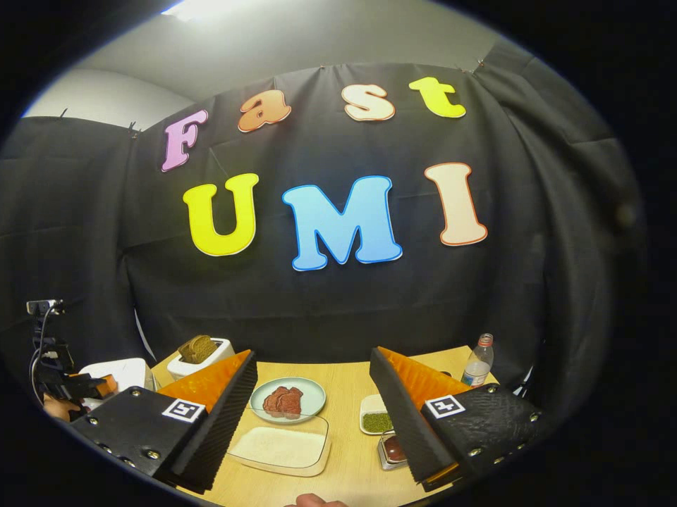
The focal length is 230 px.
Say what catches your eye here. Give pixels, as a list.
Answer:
- rice tray [281, 447]

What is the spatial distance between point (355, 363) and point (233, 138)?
100.1 centimetres

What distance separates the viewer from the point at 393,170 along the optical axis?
66.5cm

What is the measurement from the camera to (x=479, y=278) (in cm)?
63.9

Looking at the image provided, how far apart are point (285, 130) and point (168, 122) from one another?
60.0cm

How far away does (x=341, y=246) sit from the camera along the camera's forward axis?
2.224ft

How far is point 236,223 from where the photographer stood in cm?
69.0

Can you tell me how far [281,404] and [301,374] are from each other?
6.86 inches

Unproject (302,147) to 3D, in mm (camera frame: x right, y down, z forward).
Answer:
(-112, -407, 679)

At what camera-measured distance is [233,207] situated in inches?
27.10

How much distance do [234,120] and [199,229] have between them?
521mm

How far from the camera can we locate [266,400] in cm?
44.5

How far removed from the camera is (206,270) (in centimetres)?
70.2

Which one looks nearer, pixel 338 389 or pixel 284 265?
pixel 338 389

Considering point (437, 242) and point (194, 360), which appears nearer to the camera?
point (194, 360)

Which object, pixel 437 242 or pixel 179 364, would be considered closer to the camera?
pixel 179 364

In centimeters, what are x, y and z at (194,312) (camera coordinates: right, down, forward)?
(-54.2, 25.8, 71.2)

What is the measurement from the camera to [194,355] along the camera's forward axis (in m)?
0.42
